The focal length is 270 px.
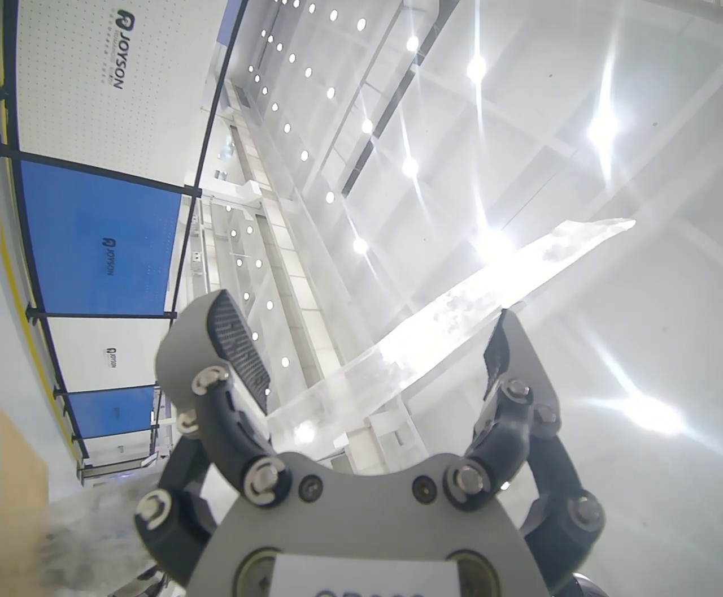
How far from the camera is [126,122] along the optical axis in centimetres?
151.5

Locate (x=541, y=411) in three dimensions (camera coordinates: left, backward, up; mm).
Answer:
(-52, -80, -34)

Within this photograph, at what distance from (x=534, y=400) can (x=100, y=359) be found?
386.0 cm

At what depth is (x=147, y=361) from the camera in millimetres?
2927

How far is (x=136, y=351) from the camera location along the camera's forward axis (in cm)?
276.7

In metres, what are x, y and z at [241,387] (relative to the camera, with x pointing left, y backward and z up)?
(0.042, -0.088, -0.030)

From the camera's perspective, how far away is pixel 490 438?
0.071 metres

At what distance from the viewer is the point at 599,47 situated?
8.828ft

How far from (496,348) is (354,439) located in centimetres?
552.8

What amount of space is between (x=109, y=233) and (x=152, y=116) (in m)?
0.937

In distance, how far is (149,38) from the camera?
51.21 inches

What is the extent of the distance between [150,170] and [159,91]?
0.500 m

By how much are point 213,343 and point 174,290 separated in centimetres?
297.0

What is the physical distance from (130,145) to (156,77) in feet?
1.460

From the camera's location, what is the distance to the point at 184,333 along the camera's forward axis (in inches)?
3.41

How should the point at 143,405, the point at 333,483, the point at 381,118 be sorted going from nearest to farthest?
1. the point at 333,483
2. the point at 143,405
3. the point at 381,118

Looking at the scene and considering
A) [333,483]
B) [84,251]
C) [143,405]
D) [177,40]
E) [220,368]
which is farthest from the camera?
[143,405]

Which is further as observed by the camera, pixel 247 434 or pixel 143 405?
pixel 143 405

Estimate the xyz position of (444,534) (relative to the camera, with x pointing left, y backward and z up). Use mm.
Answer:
(-16, -54, -49)

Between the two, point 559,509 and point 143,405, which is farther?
point 143,405

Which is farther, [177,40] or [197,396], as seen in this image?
[177,40]

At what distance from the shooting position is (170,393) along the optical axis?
0.262 ft

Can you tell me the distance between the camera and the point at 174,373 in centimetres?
8.1
